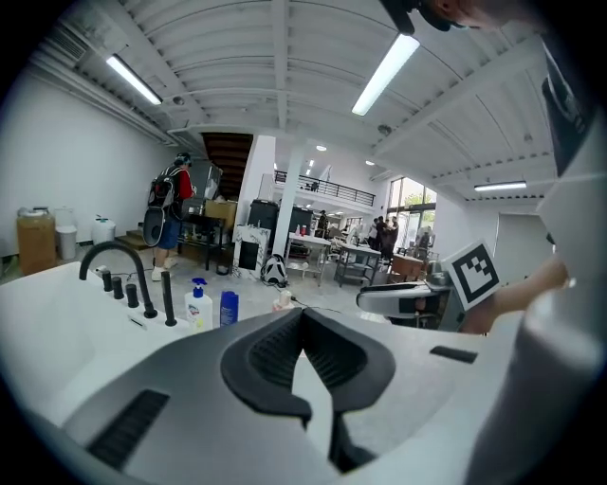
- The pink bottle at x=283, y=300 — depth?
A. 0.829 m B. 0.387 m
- B
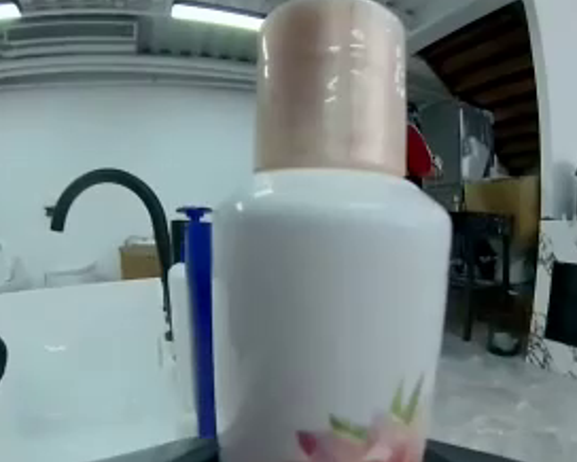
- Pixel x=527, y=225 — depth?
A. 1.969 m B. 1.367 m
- A
